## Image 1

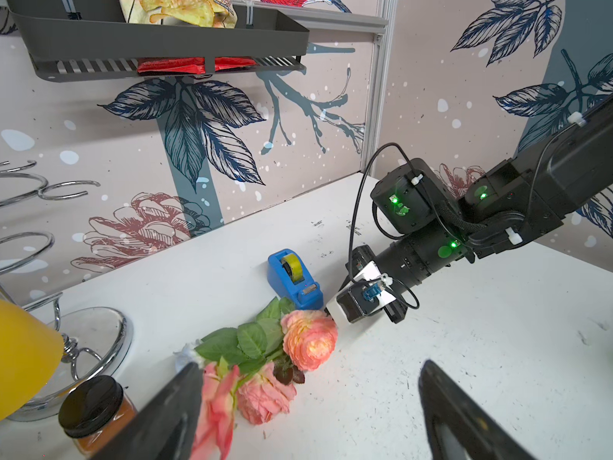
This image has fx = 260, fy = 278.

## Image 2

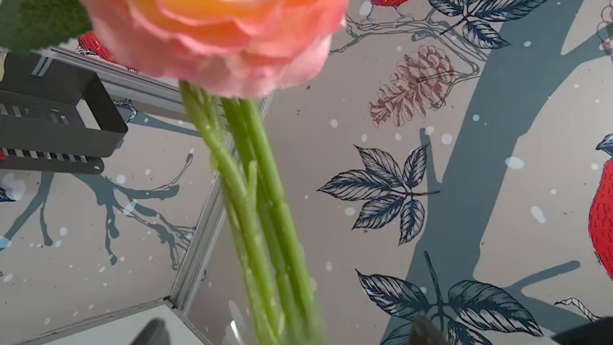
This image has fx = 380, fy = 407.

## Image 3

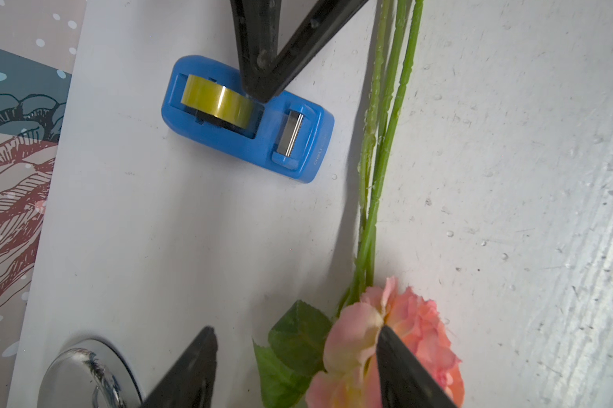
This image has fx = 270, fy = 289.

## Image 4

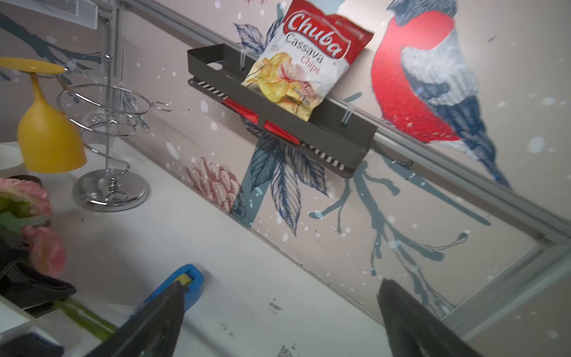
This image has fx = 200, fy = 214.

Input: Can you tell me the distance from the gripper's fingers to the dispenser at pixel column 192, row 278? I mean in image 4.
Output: 0.375 m.
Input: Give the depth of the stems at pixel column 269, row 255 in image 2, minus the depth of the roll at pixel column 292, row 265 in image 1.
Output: -0.341 m.
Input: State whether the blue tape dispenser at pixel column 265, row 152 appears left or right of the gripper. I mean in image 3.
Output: Left.
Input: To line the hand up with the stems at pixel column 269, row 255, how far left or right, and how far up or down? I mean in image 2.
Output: 0.005 m left, then 0.011 m up.
